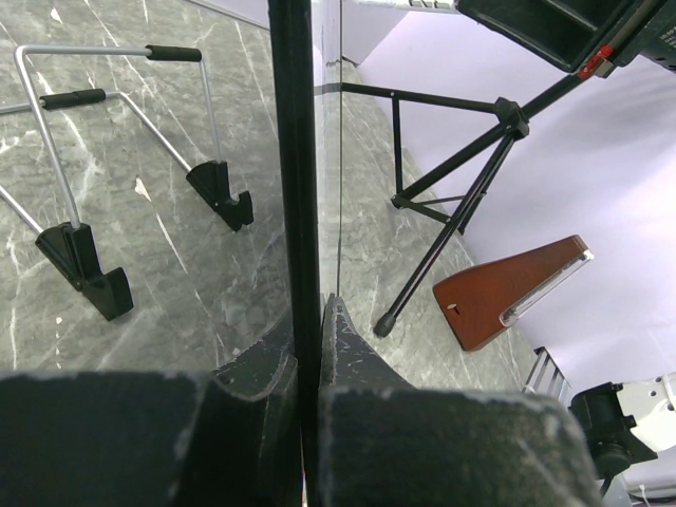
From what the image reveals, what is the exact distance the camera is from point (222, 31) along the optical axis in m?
0.580

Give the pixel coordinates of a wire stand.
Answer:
[74,211]

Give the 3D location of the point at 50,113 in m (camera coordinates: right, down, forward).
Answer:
(-0.230, -0.115, 0.328)

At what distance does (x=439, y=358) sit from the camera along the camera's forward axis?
0.539 metres

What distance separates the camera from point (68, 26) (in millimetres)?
389

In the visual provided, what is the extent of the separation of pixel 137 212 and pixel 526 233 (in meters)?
0.688

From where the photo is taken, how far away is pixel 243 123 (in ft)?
1.647

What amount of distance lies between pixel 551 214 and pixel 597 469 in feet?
1.439

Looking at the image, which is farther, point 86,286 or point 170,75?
point 170,75

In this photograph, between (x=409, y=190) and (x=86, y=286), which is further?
(x=409, y=190)

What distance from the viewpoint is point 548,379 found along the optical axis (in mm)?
747

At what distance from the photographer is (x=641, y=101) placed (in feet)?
2.123

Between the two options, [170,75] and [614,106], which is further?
[614,106]

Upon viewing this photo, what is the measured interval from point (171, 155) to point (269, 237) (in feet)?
0.404

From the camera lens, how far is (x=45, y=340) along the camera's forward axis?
0.823ft

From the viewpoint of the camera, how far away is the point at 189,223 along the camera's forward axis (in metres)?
0.370

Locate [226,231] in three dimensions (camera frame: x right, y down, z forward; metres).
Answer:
(-0.105, -0.023, 0.396)

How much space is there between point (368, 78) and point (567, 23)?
72.1cm
